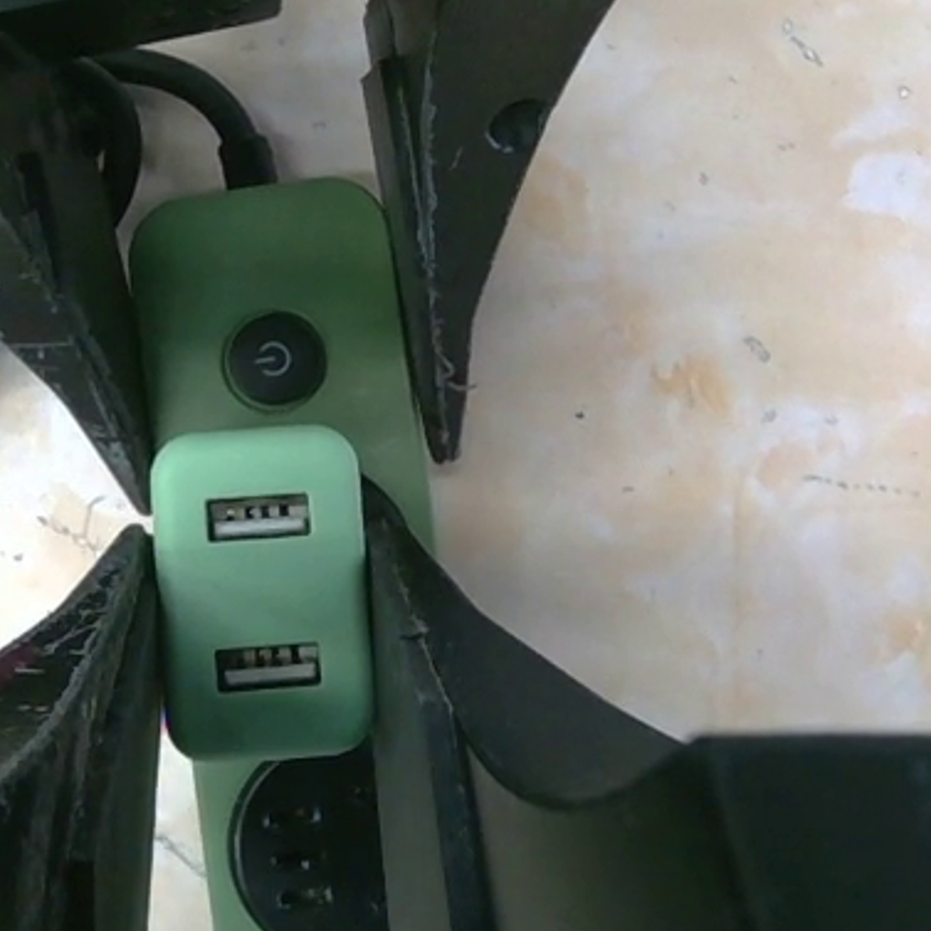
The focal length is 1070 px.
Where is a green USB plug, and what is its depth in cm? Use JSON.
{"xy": [260, 534], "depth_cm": 12.8}
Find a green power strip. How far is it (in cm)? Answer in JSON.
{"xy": [260, 267], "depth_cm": 18.0}
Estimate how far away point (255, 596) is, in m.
0.127
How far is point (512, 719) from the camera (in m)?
0.081
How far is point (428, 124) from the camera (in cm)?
12.4
